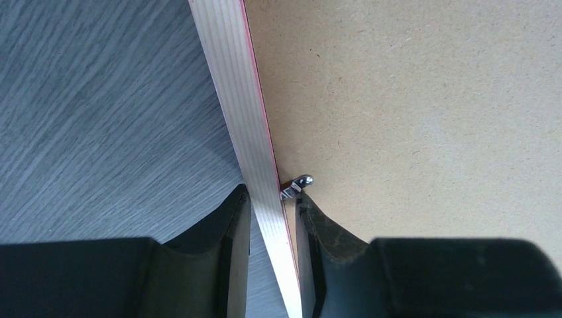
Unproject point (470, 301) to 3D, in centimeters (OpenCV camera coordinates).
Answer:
(2.0, 1.5, 3.0)

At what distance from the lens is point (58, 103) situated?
11.9cm

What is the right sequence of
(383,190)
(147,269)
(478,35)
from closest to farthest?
1. (147,269)
2. (478,35)
3. (383,190)

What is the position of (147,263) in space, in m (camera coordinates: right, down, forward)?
(-0.017, 0.013, 0.036)

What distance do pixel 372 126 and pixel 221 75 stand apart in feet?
0.219

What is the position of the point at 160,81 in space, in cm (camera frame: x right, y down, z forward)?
(-4.8, -3.1, 11.4)

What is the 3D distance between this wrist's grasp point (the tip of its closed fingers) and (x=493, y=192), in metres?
0.123

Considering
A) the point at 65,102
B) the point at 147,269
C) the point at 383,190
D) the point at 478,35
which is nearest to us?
the point at 147,269

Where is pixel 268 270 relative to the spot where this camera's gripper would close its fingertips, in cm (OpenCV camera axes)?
(-0.7, 7.3, 8.5)

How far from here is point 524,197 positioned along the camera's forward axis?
16.3cm

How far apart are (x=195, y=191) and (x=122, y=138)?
0.047m

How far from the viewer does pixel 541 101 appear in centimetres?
11.7

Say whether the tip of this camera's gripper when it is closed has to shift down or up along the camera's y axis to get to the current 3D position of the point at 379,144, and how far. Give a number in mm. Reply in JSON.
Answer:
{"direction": "up", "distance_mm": 25}

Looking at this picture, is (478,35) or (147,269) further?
(478,35)

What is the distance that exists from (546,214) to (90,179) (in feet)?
0.879

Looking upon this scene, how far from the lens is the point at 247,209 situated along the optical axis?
12.5cm

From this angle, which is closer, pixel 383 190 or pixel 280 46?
pixel 280 46

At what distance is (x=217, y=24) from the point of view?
89mm

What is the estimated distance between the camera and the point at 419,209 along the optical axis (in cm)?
16.9

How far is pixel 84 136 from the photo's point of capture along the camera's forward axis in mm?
131

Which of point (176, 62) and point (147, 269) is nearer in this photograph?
point (147, 269)

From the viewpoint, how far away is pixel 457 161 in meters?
0.141

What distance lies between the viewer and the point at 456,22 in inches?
3.67

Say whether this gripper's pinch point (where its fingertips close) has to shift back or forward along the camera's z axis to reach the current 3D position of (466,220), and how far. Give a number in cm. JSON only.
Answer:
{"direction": "forward", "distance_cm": 3.1}

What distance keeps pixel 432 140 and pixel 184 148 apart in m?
0.117

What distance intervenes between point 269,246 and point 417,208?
9.1 centimetres

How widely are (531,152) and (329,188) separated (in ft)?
0.326
